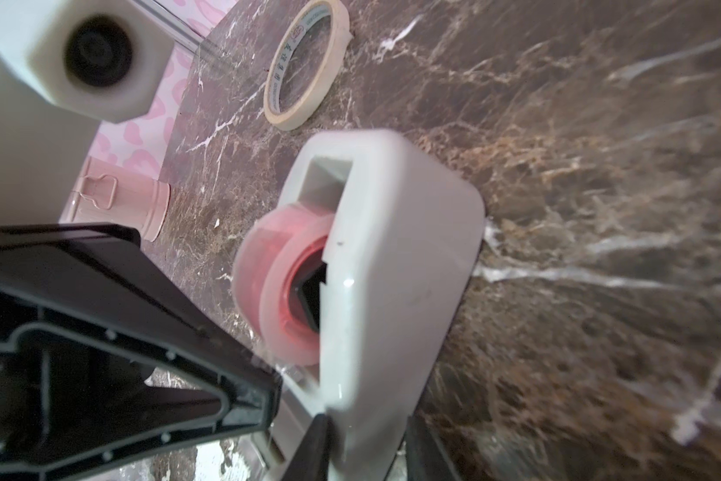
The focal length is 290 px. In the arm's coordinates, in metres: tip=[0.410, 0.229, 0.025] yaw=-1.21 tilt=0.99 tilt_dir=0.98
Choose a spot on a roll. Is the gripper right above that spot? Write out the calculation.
Roll: at (289, 119)
Going straight down, the gripper lands at: (368, 430)
Gap right in the image ~ -0.087 m
Gap up in the image ~ 0.170 m
Image right, in the arm's axes = (cos(yaw), sin(yaw)) = (cos(-1.21), sin(-1.21)) = (0.353, -0.936)
Image up, in the arm's axes = (-sin(yaw), cos(yaw)) = (0.936, 0.353)
Move = gap right * image right + gap up * image up = -0.087 * (0.353, -0.936) + 0.170 * (0.936, 0.353) = (0.128, 0.141) m
Target = tip + move = (0.410, 0.229) + (0.128, 0.141) = (0.538, 0.370) m
Distance to move = sqrt(0.128**2 + 0.141**2) = 0.190 m
Lined up (within 0.02 m)? 0.190 >= 0.02, so no
